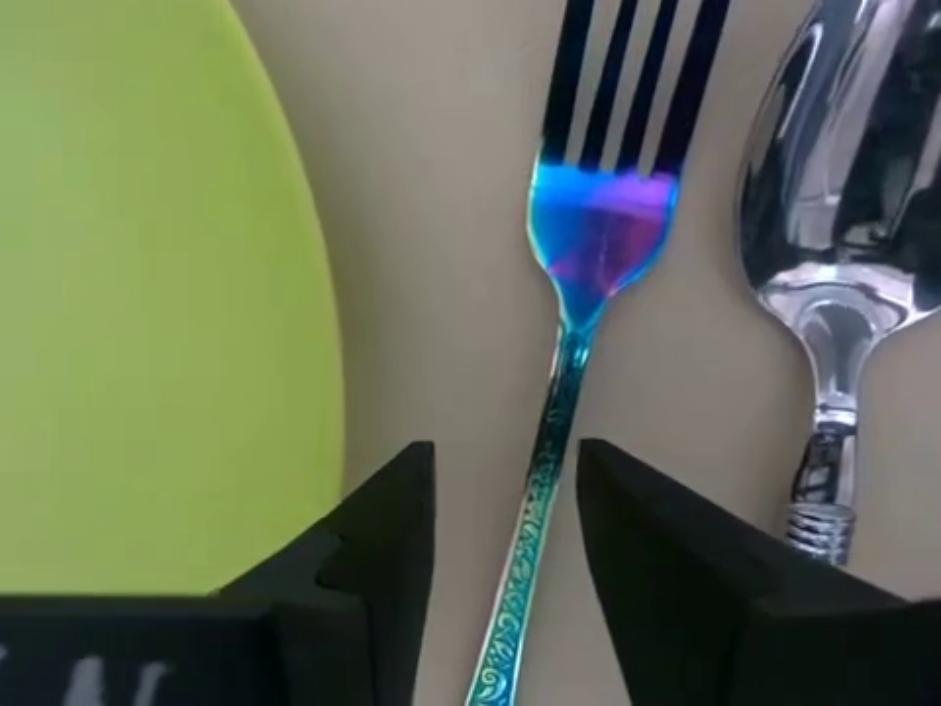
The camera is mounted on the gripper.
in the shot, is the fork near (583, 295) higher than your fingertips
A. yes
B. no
A.
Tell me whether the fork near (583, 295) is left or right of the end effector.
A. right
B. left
A.
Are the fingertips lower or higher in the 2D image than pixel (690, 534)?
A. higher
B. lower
A.
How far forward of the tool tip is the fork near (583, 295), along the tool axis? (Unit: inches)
0.5 inches
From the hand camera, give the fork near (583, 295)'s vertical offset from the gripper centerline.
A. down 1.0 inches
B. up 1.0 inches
B.
